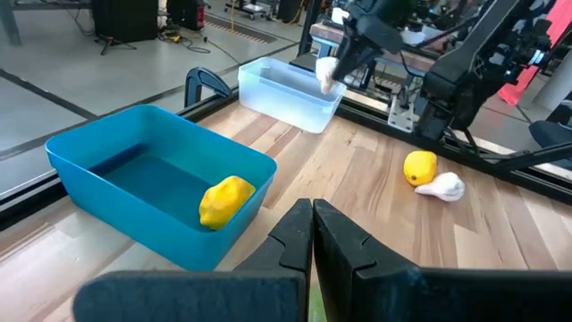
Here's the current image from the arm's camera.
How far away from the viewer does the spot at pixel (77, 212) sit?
It's about 28.0 centimeters away.
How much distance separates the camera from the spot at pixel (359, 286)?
The camera is 5.6 centimeters from the spot at pixel (359, 286).
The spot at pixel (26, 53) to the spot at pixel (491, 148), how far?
It comes to 334.3 centimeters.
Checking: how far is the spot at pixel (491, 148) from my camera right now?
About 64.7 centimeters.
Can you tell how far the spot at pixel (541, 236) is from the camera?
41.6 centimeters or so.
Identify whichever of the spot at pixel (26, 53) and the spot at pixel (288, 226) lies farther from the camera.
The spot at pixel (26, 53), by depth.
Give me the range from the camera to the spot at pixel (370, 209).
Around 38.4 centimeters.
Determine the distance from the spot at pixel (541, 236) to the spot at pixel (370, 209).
It's about 26.4 centimeters.
